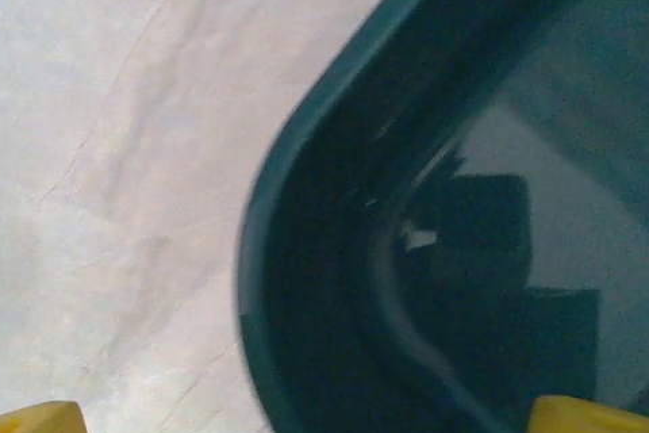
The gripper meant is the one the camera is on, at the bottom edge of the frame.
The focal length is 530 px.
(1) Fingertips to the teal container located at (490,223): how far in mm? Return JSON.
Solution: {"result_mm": 81}
